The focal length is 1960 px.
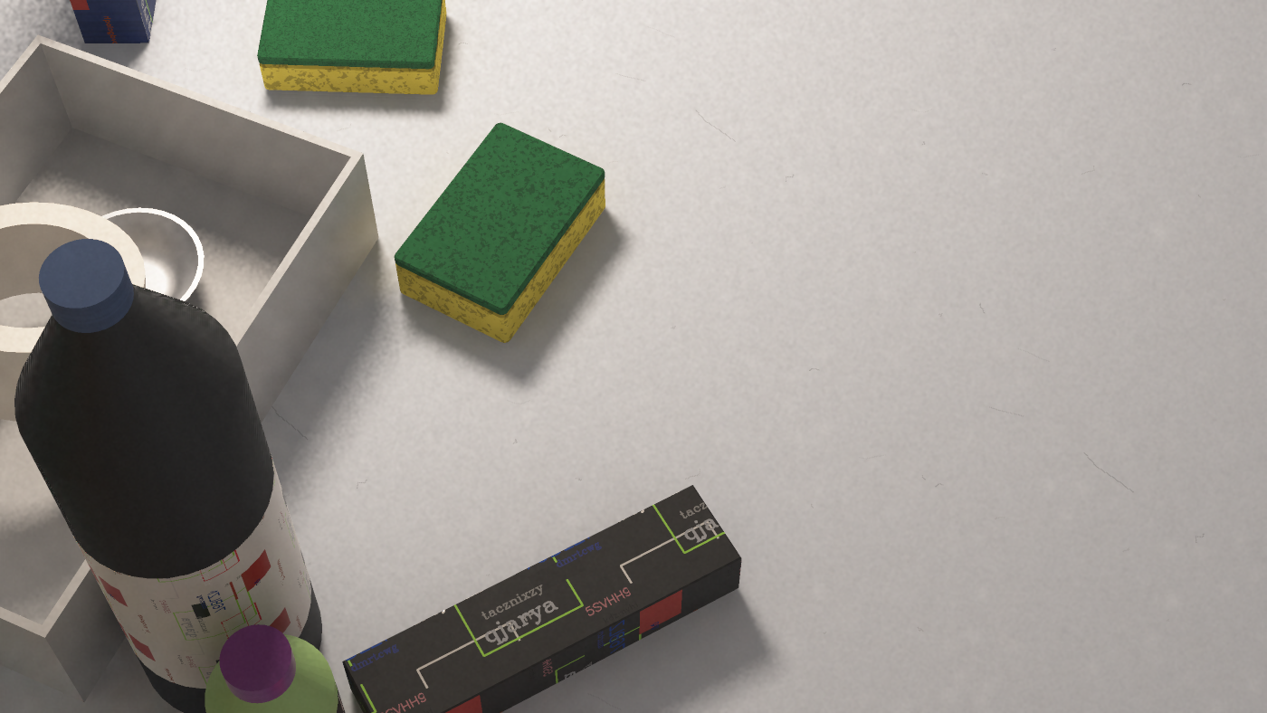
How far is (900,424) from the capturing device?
1021mm

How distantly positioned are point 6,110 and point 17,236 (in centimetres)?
9.4

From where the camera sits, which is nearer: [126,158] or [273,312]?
[273,312]

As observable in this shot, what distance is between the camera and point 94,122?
1.107 meters

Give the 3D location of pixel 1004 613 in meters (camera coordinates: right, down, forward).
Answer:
(0.182, 0.126, 0.964)

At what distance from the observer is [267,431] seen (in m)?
1.019

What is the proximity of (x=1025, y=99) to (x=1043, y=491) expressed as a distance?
0.259 m

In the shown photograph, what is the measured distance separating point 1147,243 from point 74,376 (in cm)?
61.6

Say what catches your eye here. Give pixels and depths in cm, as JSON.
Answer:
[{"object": "bottle", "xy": [160, 470], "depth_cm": 73.7}, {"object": "sponge", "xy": [500, 232], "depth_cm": 104.5}]

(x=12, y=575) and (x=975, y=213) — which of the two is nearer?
(x=12, y=575)

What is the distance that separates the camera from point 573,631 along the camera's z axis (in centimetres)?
92.1

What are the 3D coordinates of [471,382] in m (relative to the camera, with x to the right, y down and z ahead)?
(-0.086, 0.014, 1.035)

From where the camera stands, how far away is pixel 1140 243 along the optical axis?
108.4 cm

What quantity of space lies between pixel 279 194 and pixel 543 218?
0.499 ft

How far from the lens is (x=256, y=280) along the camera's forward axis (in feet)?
3.497

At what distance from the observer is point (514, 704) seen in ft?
3.070

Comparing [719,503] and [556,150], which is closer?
[719,503]

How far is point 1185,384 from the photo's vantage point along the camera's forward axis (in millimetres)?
1035
